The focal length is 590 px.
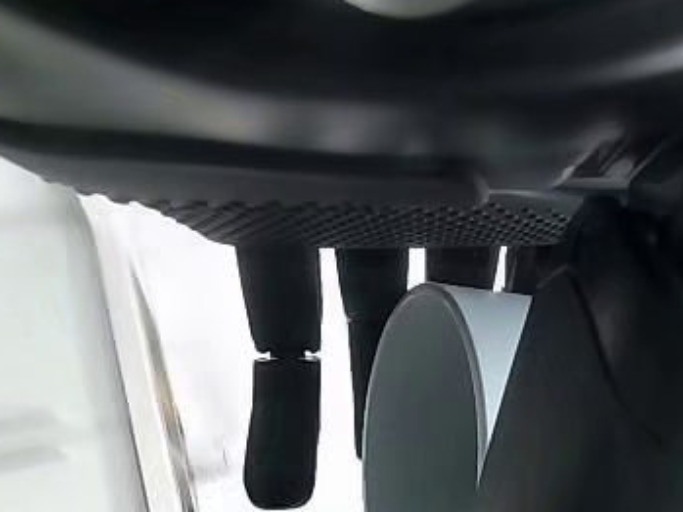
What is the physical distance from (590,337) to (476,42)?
1.20 inches

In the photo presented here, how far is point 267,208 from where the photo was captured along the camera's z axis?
8.4 centimetres

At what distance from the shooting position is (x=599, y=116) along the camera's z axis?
0.053 meters

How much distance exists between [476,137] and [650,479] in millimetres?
39

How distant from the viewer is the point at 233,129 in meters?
0.061

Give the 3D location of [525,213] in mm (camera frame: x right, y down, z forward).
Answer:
(26, -6, 81)

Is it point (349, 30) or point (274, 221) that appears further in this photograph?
point (274, 221)

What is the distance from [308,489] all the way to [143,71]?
0.121 meters

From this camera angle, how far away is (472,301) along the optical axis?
11.8 cm

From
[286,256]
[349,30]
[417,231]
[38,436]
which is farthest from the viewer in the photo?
[38,436]

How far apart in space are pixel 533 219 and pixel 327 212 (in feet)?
0.097

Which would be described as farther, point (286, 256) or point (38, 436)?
point (38, 436)

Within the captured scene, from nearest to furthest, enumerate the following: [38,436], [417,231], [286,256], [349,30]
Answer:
[349,30] < [417,231] < [286,256] < [38,436]

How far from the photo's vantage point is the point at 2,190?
116.2cm

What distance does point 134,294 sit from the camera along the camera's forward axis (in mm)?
1122

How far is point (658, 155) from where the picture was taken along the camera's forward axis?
56mm

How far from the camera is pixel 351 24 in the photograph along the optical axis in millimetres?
54

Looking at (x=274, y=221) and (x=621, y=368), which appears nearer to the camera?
(x=621, y=368)

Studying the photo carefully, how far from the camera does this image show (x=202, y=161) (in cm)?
6.6

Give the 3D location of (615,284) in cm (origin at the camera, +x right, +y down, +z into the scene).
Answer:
(2.7, 0.3, 5.7)

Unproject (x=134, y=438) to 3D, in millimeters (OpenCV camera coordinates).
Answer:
(-346, 311, 1039)
